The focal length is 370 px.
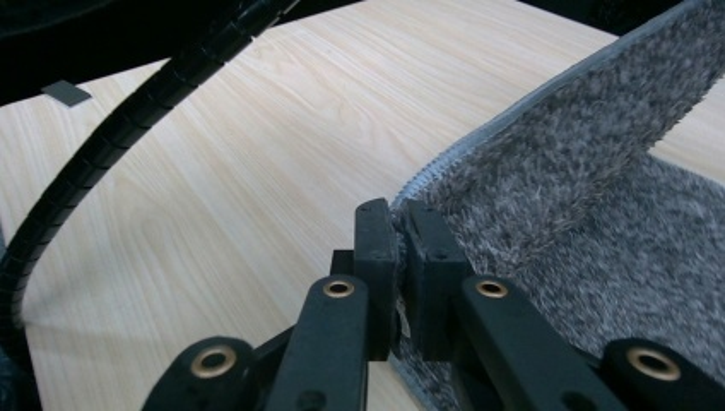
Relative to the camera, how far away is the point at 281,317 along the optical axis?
197 mm

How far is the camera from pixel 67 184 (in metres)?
0.11

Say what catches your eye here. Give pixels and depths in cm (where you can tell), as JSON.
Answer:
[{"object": "table", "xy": [257, 154], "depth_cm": 28.5}, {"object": "mat", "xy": [580, 129]}, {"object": "ribbed black cable", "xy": [110, 146]}]

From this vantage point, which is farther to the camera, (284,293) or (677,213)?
(677,213)

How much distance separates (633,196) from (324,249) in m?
0.21

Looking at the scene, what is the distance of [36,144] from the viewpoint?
0.960ft

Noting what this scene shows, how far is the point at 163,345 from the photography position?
186 mm

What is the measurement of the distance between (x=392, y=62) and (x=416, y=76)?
3.5 centimetres

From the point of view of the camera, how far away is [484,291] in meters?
0.07

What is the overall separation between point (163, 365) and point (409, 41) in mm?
386

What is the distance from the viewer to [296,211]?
24.7 cm

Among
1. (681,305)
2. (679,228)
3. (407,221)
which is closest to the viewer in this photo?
(407,221)

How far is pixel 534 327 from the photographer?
60mm

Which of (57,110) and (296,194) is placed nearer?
(296,194)

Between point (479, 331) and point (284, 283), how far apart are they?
16.3 cm

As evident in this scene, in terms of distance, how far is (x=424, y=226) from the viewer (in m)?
0.09

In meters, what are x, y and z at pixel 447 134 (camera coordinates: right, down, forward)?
(0.070, -0.058, 0.306)

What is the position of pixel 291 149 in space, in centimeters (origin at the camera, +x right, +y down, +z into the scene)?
(-5.5, -4.3, 28.9)
